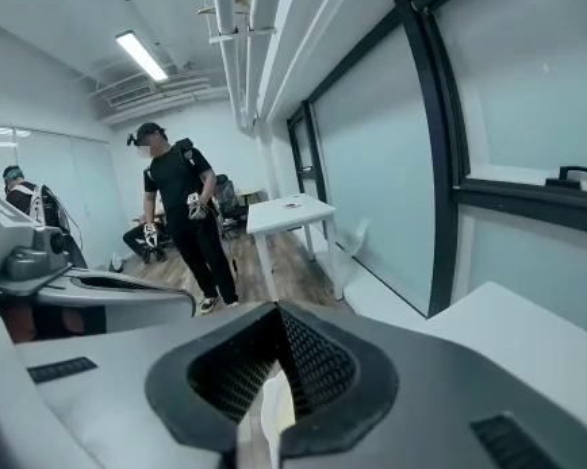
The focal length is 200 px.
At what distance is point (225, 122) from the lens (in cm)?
352.8

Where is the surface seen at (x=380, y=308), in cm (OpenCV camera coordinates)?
(59.1, 51.2, 133.3)

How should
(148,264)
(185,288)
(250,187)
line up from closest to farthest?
1. (185,288)
2. (148,264)
3. (250,187)

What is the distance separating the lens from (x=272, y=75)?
1.608 m

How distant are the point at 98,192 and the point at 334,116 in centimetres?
393.2

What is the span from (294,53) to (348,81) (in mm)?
519

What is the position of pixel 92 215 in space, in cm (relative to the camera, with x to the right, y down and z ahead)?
(-327.8, -20.5, 247.2)

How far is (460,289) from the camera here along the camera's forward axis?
897mm

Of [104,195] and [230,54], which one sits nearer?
[230,54]

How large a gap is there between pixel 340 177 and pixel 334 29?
128.7 cm

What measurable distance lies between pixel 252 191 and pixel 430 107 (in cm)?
344.5

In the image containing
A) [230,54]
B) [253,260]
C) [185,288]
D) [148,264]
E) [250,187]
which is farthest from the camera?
[250,187]

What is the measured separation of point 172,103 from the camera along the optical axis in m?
2.977

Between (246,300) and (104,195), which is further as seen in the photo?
(104,195)

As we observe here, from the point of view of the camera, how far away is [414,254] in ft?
3.905

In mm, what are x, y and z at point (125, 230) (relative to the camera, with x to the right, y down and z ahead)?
(-3361, 11, 3364)

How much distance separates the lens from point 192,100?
3093mm

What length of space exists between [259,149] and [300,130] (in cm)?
140.4

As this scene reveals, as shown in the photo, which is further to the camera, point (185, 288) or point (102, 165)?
point (102, 165)

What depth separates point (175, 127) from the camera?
3.300 meters

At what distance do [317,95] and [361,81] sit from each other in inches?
30.19

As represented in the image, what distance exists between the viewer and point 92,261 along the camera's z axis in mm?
2385

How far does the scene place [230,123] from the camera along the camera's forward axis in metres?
3.561
